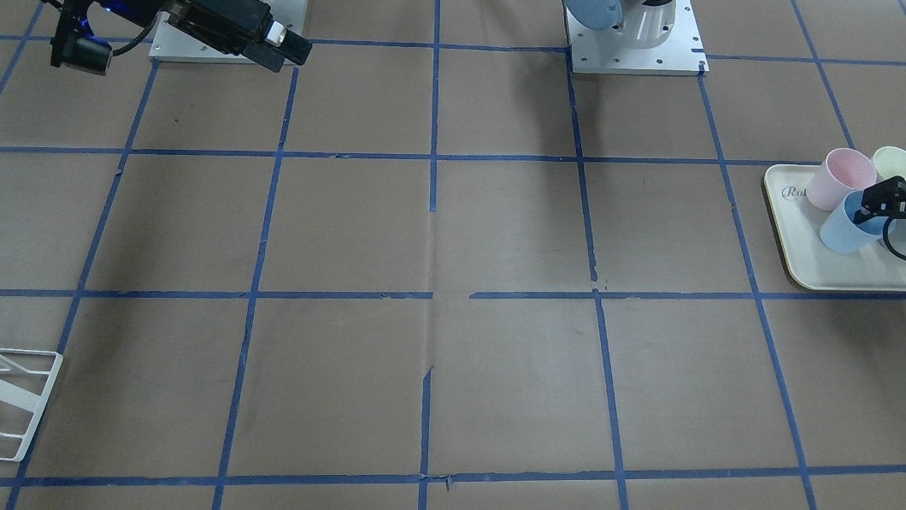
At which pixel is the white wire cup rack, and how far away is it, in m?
(26, 376), 0.770 m
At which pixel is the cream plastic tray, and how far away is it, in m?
(795, 227), 0.936 m
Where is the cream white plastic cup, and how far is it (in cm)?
(888, 162), 93.7 cm
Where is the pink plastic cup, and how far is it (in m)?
(844, 171), 0.934 m
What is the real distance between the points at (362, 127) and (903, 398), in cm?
88.6
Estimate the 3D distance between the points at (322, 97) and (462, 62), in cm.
25.7
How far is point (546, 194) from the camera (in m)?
0.946
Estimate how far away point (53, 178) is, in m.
0.914
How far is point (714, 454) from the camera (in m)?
0.764
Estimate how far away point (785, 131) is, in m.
1.035
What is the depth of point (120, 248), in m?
0.867
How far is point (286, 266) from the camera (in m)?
0.866
